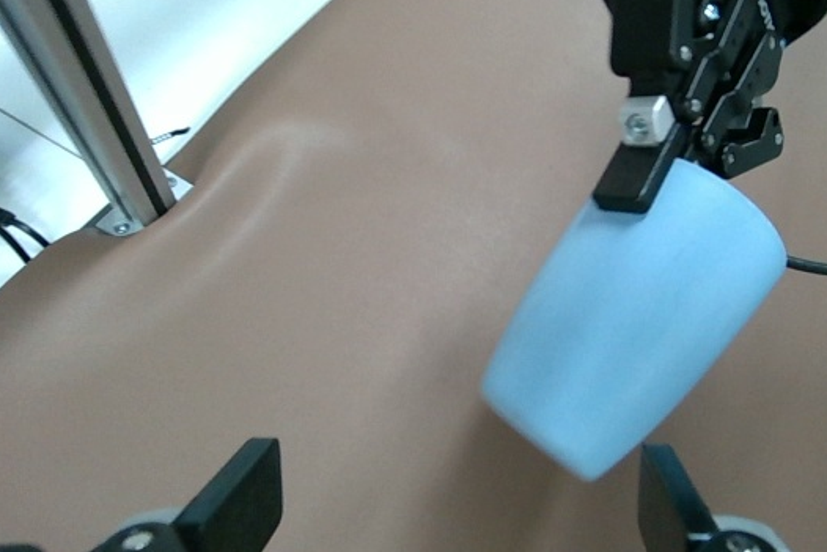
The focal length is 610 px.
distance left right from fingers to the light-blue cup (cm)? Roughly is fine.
right by 6
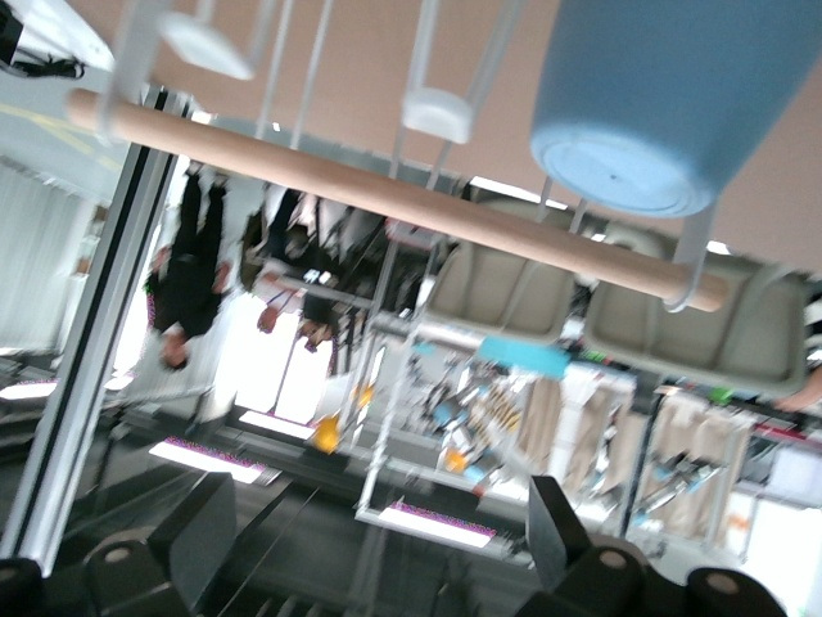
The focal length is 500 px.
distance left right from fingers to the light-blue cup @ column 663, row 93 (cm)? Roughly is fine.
right by 7
